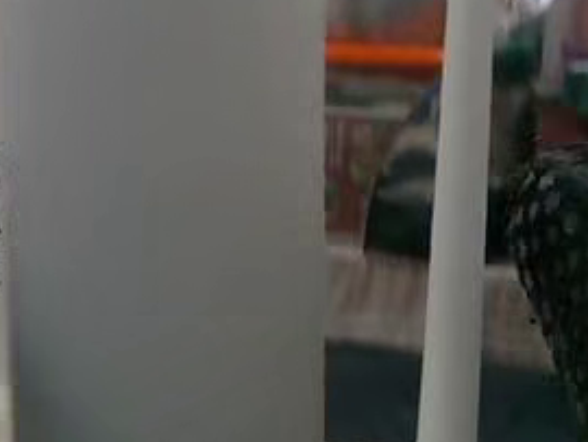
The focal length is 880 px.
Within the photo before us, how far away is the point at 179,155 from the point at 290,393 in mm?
29

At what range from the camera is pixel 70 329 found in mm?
88

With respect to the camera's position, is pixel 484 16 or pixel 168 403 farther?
pixel 484 16

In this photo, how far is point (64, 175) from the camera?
0.284 ft

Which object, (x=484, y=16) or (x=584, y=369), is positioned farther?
(x=484, y=16)

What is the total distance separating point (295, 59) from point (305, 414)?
3.9 centimetres

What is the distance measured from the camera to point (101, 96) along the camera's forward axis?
0.286 feet

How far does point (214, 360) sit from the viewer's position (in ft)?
0.293

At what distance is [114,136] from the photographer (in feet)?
0.285

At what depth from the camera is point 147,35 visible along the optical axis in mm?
88

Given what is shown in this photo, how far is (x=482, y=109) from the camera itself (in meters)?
0.509

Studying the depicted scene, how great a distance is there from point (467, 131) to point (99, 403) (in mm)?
443

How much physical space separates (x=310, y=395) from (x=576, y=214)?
0.035 meters

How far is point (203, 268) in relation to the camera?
89 millimetres

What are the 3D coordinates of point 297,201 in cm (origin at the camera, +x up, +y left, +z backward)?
(0.2, 0.0, -9.8)

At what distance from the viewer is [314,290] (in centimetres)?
10.2

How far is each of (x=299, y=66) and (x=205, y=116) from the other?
13mm

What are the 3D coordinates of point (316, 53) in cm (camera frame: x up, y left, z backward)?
(1.9, -0.2, -9.9)

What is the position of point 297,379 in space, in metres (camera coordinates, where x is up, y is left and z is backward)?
(-0.017, 0.000, -0.100)

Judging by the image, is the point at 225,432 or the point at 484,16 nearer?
the point at 225,432
